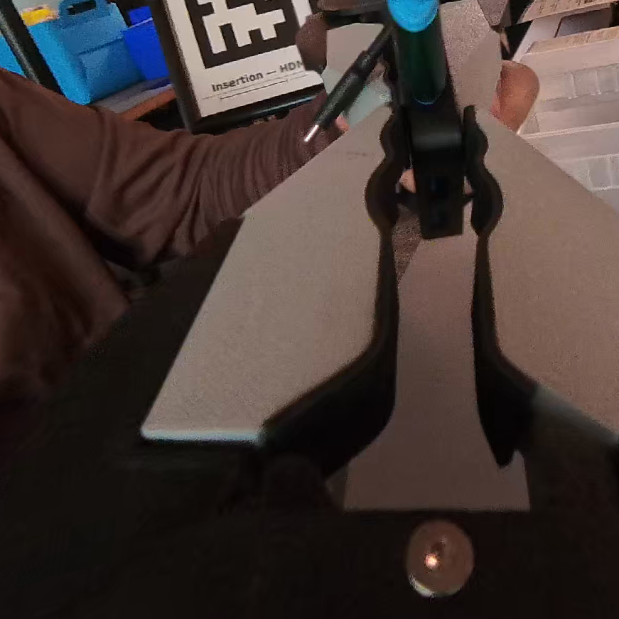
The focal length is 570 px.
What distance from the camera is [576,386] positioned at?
0.222 ft

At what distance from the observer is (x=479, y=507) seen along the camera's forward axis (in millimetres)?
292

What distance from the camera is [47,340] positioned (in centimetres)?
46.6

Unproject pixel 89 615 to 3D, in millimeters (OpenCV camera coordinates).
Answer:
(-16, 23, 59)

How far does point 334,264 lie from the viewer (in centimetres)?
8.8

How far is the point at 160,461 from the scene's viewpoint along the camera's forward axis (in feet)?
0.23

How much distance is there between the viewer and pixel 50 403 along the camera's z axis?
79 millimetres

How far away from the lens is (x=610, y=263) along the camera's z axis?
80mm

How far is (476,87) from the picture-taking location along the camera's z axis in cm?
16.6

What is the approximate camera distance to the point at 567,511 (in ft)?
0.18
